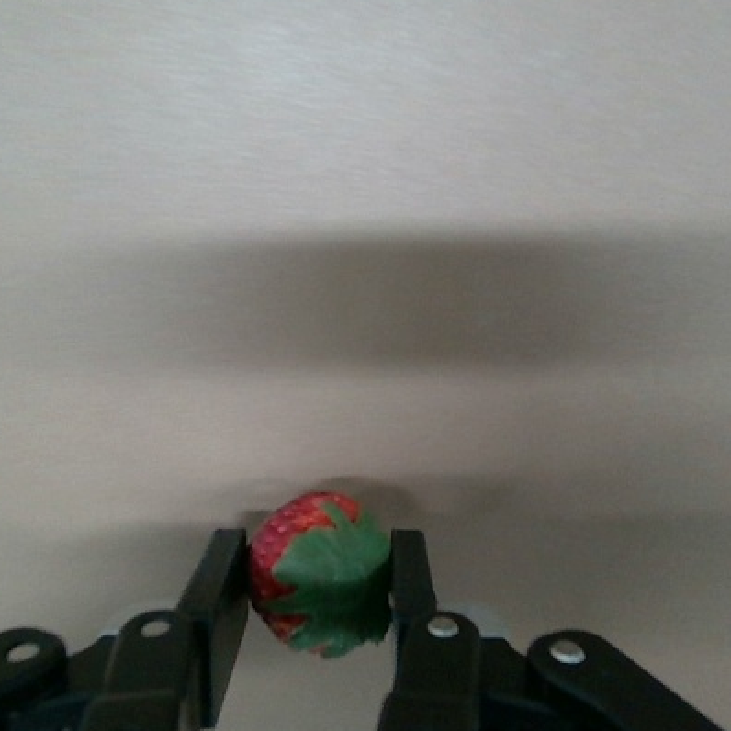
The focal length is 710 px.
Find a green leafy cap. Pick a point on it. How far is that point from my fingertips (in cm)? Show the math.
Where the fingertips would meet: at (315, 573), depth ≈ 16.4 cm
Green leafy cap: at (318, 568), depth ≈ 14.0 cm
Forward = object depth − fingertip depth = 14.0 − 16.4 = -2.4 cm
Right of the fingertips ≈ 0.2 cm
Down from the fingertips ≈ -1.0 cm
Total distance = √(forward² + right² + down²) = √((-2.4)² + 0.2² + (-1.0)²) = 2.6 cm
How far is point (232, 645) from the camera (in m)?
0.147
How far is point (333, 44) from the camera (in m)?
0.149
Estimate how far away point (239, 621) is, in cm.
15.6
